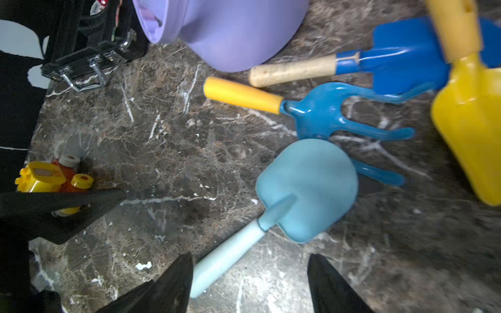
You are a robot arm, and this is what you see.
Relative to the TCP, is the purple scoop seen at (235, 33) off to the right? (yes/no)
=> No
The purple scoop — how far ahead of the fingertips along the approach axis (inches)? No need to be exact.
=> 5
